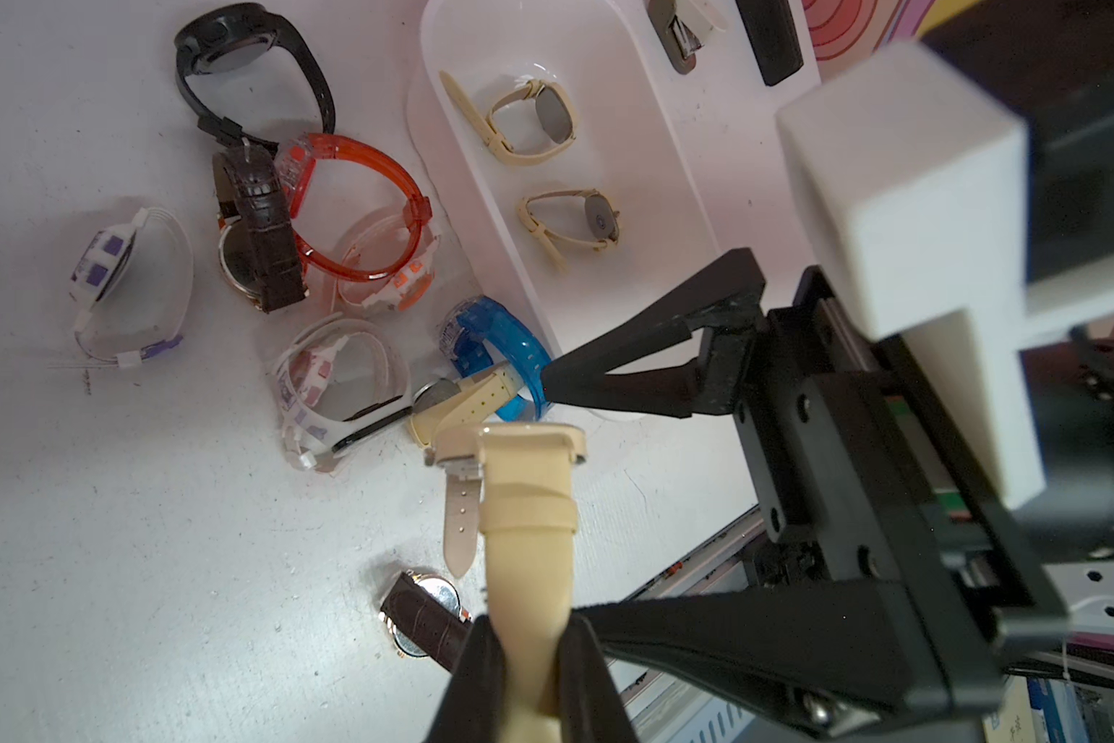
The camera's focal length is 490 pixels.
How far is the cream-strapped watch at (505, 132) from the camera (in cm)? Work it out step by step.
Actual size ≈ 5.0 cm
Edge pixels: (503, 162), (509, 92)
Size in the image = √((509 − 503)² + (162 − 92)²) = 70 px
Distance from the camera = focal length × actual size ÷ size in the image = 490 × 5.0 ÷ 70 = 35.0 cm
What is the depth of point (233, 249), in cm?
23.5
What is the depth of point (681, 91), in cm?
44.1
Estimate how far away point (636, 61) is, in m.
0.34
